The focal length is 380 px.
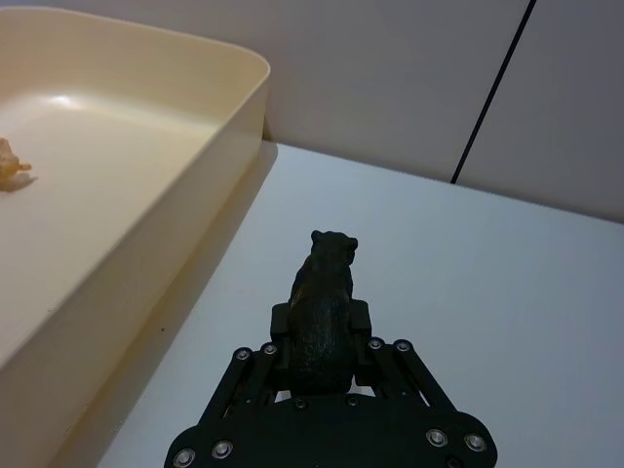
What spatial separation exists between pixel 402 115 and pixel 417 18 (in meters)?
0.08

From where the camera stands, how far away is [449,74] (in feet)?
1.06

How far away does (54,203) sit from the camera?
280mm

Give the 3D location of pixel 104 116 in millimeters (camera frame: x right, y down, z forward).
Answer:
(-203, -114, 369)

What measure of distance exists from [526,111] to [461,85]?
0.06 metres

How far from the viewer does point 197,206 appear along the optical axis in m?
0.23

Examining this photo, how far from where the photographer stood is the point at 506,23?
29.2 centimetres

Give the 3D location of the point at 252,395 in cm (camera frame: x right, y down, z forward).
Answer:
(-2.0, 5.2, 12.3)

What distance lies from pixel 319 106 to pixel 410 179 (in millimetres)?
112

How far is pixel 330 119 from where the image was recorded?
1.206 feet

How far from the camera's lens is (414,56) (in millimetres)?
318

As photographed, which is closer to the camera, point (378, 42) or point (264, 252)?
point (264, 252)

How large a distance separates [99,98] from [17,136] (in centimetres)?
8.2

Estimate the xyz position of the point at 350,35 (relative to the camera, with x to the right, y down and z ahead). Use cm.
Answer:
(3.0, -16.5, 31.8)

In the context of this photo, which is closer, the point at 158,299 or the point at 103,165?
the point at 158,299

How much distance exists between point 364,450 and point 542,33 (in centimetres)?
32.7

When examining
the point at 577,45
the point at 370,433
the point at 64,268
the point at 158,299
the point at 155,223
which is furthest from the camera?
the point at 577,45

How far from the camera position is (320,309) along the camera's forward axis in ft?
0.50

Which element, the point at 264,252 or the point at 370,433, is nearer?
the point at 370,433

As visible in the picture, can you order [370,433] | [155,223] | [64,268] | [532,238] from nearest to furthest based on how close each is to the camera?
[370,433]
[155,223]
[64,268]
[532,238]

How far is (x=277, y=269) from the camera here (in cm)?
26.2

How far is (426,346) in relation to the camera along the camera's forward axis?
0.24 meters

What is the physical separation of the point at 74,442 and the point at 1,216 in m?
0.18
